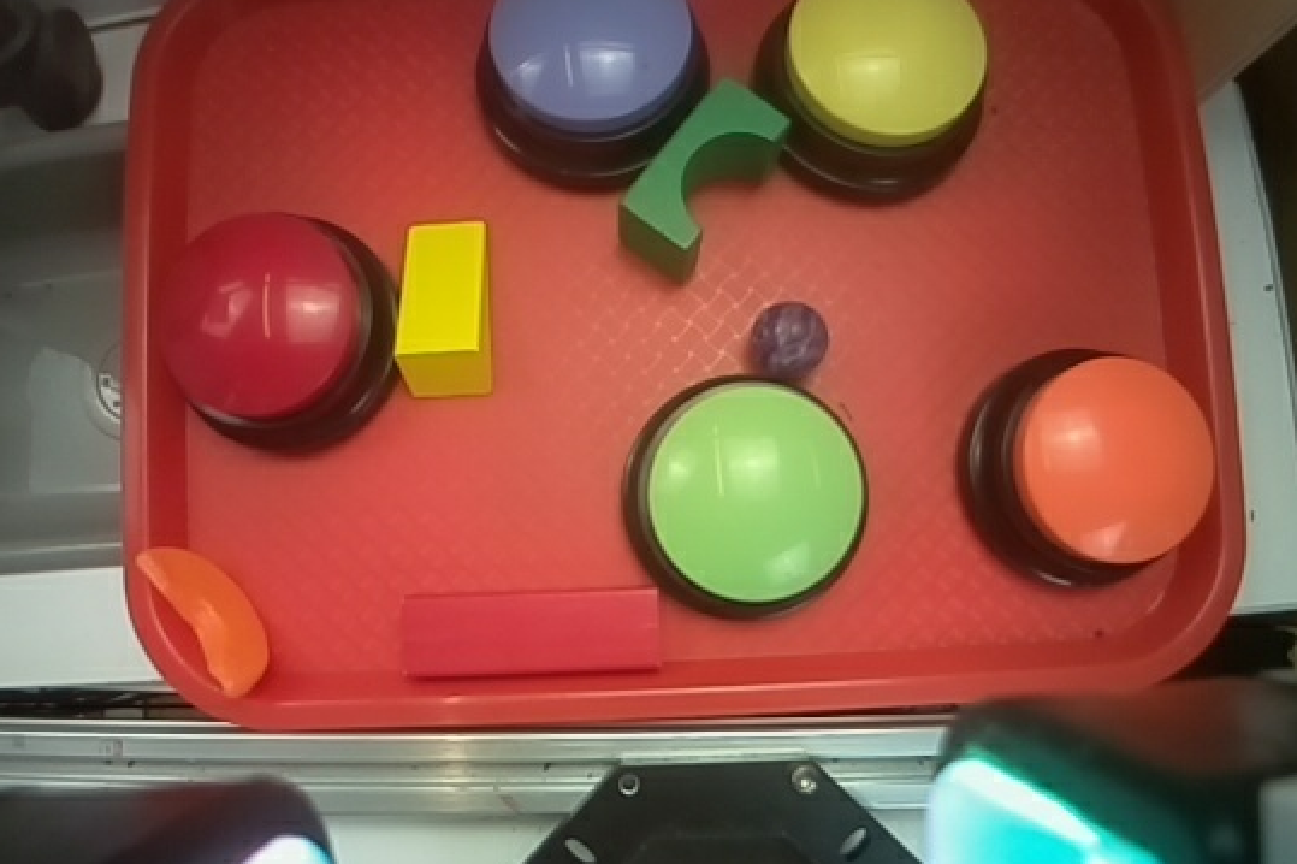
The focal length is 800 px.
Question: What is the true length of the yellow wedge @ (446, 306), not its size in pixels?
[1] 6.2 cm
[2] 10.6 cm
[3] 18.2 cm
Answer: [1] 6.2 cm

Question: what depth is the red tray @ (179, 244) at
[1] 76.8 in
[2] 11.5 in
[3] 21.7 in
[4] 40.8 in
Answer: [2] 11.5 in

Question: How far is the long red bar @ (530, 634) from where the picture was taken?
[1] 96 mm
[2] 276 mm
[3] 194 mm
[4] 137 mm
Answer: [2] 276 mm

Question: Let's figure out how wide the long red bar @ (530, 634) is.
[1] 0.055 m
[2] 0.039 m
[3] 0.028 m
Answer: [3] 0.028 m

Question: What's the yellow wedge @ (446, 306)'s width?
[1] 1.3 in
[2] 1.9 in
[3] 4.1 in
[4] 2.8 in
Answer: [1] 1.3 in

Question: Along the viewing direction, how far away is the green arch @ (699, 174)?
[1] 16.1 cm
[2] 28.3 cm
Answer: [2] 28.3 cm

